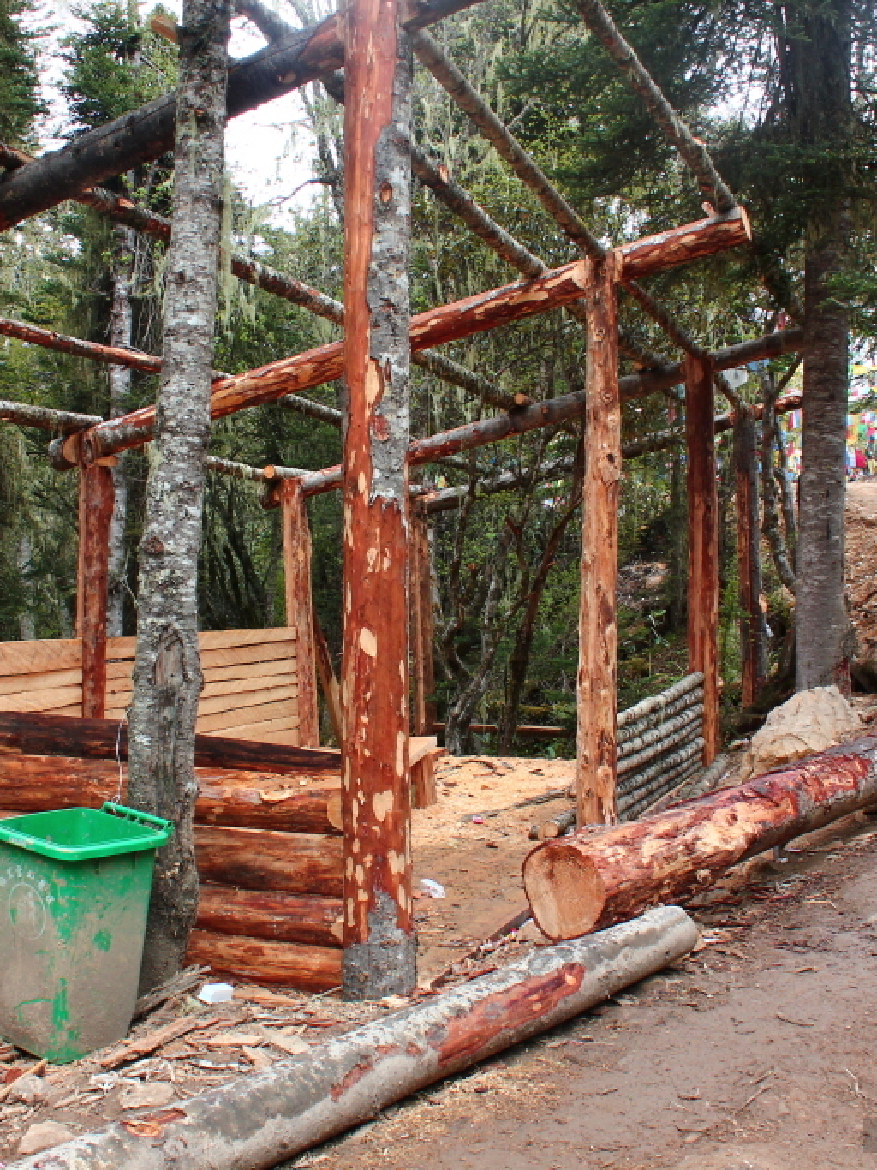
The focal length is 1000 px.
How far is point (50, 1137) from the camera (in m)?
2.520
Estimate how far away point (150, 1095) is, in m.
2.719
